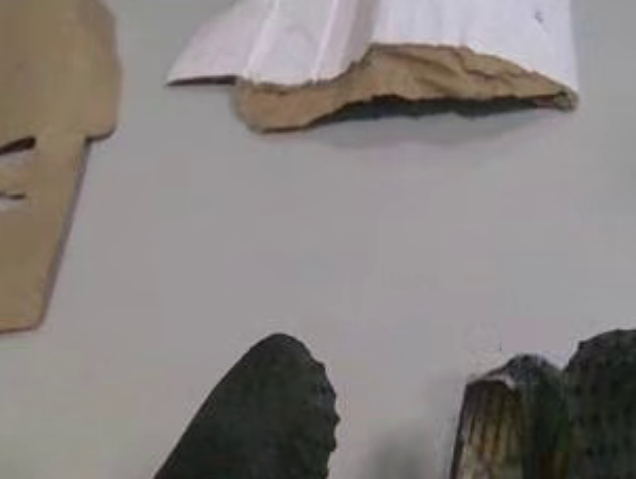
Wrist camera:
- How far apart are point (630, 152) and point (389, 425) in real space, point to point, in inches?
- The distance is about 3.9 in.
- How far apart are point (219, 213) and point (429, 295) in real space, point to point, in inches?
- The distance is about 2.6 in.
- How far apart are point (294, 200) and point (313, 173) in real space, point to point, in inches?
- The distance is about 0.4 in.
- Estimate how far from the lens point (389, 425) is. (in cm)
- It's about 16.8 cm away.
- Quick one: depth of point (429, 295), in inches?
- Roughly 7.6 in from the viewpoint.
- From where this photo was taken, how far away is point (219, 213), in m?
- 0.229 m, roughly.
